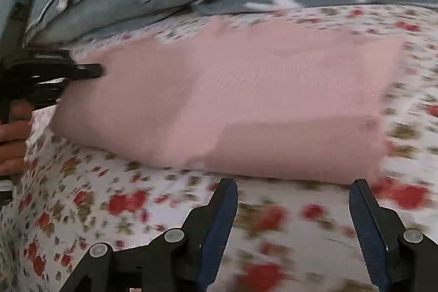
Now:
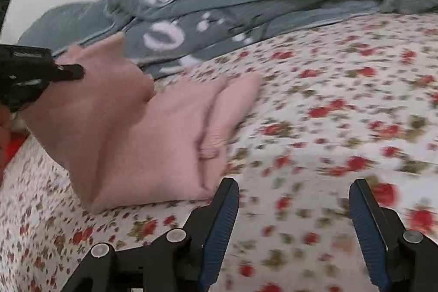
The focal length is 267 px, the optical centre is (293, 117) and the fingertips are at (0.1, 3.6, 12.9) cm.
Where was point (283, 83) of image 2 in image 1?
[424, 59]
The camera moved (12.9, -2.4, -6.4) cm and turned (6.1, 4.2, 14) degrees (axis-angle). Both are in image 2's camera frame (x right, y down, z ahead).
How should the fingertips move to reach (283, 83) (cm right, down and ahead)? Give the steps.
Match in image 1: (424, 59)
Lens distortion: too large to triangulate
Estimated depth ≈ 36.2 cm
Right of the camera = (x - centre x) × depth / focal length = (283 - 293) × 36.2 / 267 = -1.4 cm
Down from the camera = (y - centre y) × depth / focal length = (83 - 117) × 36.2 / 267 = -4.6 cm
From the fingertips = (right, down, depth) - fingertips = (-1.4, -4.6, 36.2) - (0.1, 3.6, 12.9) = (-1.5, -8.2, 23.3) cm
Would the fingertips close on that exact spot? no
